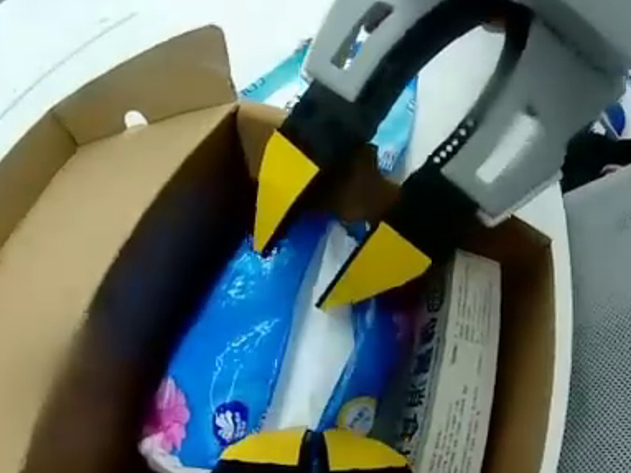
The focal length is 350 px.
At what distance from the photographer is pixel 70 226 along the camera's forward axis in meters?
0.121

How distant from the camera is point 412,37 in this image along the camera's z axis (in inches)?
3.43

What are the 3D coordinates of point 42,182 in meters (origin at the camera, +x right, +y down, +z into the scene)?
(-0.185, -0.042, 0.180)

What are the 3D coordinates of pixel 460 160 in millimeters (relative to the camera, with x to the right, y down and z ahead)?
(41, -22, 92)

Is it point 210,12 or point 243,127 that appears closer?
point 243,127

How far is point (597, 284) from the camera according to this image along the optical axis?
24.7cm

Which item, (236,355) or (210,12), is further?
(210,12)

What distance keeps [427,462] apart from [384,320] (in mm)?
62

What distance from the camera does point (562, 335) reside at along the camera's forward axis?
21.4cm

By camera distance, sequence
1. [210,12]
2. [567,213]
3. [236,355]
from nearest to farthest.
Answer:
[236,355]
[567,213]
[210,12]

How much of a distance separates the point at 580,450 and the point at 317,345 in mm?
247

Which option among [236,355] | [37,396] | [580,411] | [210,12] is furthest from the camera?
[210,12]

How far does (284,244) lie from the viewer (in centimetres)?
15.3

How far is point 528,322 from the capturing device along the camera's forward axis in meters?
0.127

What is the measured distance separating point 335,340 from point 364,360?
0.56 inches

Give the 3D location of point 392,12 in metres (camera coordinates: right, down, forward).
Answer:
(0.022, -0.067, 0.085)

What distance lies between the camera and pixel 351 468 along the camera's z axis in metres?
0.072

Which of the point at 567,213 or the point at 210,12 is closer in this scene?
the point at 567,213

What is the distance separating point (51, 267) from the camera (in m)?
0.106

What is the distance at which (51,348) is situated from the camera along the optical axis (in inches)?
3.04

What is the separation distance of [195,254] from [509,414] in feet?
0.482

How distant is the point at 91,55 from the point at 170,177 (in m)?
0.327

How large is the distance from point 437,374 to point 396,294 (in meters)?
0.043
